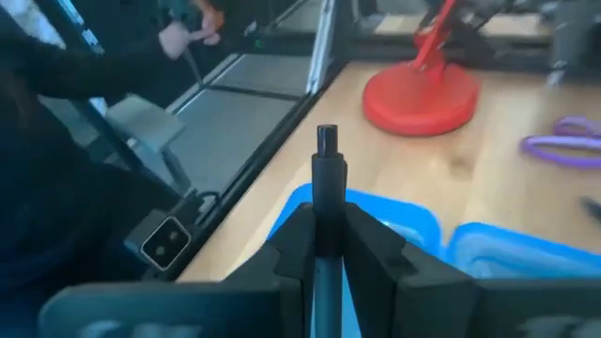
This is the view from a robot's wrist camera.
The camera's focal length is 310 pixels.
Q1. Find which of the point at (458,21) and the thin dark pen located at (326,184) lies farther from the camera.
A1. The point at (458,21) is the more distant one.

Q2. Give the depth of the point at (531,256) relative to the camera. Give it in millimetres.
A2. Depth: 246 mm.

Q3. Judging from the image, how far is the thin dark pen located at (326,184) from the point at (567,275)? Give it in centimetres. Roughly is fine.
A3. ~25 cm

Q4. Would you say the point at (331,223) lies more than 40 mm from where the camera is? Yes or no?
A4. yes

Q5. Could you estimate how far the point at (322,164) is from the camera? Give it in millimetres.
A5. Maybe 90 mm.

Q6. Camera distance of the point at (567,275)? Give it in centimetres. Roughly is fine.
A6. Its depth is about 23 cm.

